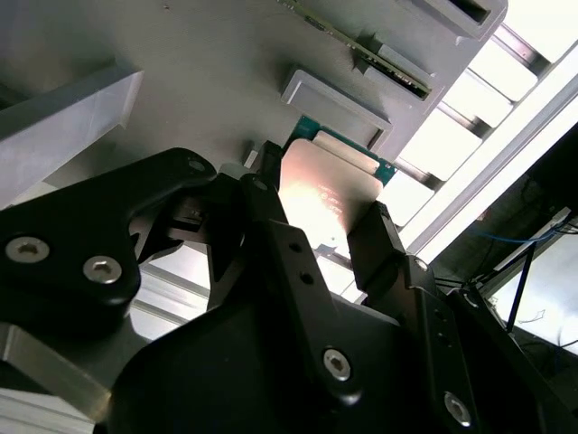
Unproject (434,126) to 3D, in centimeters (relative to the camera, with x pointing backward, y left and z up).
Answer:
(-20.0, -8.3, 5.0)

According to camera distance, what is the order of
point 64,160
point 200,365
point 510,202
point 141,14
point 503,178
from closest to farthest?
point 200,365
point 64,160
point 141,14
point 503,178
point 510,202

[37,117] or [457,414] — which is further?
[37,117]

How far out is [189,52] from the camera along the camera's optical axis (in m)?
0.176

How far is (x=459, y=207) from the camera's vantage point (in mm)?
229

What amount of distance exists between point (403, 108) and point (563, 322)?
1.534 m

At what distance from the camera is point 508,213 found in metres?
1.202

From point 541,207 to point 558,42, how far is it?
47.48 inches

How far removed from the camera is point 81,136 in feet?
0.495

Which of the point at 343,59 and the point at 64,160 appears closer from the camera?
the point at 64,160

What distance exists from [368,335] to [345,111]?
12.7 cm

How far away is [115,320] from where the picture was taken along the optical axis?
0.210ft

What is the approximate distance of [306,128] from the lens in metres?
0.142

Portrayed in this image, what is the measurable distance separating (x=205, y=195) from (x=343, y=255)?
0.541 ft

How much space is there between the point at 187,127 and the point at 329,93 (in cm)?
7.9

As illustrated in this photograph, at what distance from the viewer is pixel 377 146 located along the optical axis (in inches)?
7.43

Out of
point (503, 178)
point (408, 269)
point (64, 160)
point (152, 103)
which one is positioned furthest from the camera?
point (503, 178)

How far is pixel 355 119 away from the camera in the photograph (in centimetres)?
18.2

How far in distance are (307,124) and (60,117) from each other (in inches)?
3.54

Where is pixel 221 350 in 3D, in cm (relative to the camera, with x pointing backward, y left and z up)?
(-6.4, 1.2, -2.4)

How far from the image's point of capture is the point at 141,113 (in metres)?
0.193

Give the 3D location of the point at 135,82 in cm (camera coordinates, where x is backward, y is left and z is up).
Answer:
(-18.1, 7.8, 6.8)

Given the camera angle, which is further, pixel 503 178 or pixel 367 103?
pixel 503 178
